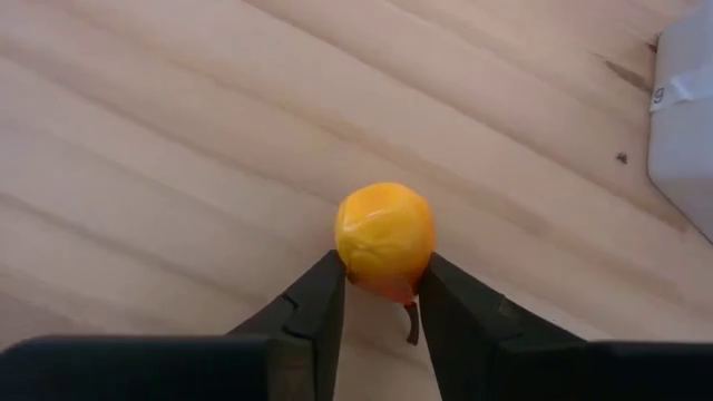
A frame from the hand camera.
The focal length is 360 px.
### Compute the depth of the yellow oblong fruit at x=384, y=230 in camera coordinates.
The depth is 9.2 cm.

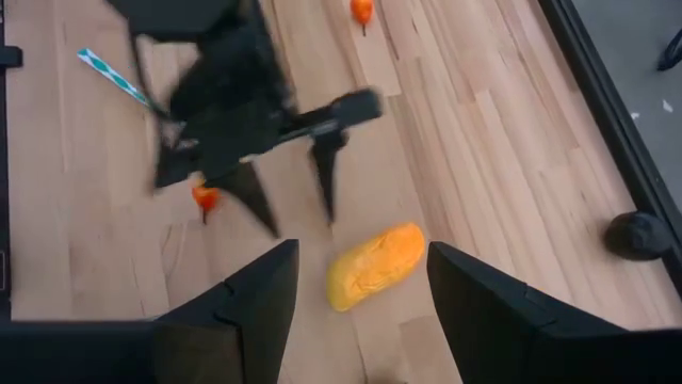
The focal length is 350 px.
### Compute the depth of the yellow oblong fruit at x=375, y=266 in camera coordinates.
The depth is 34.3 cm.

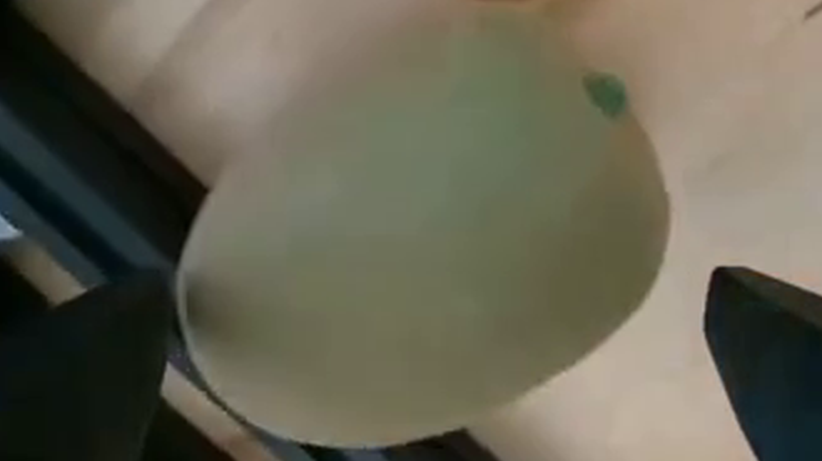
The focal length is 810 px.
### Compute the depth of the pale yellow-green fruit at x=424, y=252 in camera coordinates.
The depth is 9.6 cm.

